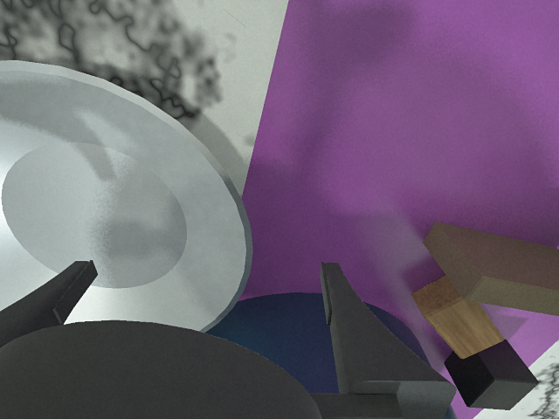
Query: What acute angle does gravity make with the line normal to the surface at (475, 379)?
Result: Approx. 90°.
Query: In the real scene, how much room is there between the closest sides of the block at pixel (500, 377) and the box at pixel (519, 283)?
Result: Approx. 6.4 centimeters.
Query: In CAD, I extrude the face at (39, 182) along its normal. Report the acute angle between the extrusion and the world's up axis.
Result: Approx. 0°.
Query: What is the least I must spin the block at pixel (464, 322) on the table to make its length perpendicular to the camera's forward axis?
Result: Approx. 50°.
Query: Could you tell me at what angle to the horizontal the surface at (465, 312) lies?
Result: Approx. 0°.
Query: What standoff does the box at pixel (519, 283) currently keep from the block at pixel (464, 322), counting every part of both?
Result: Approx. 1.4 centimeters.
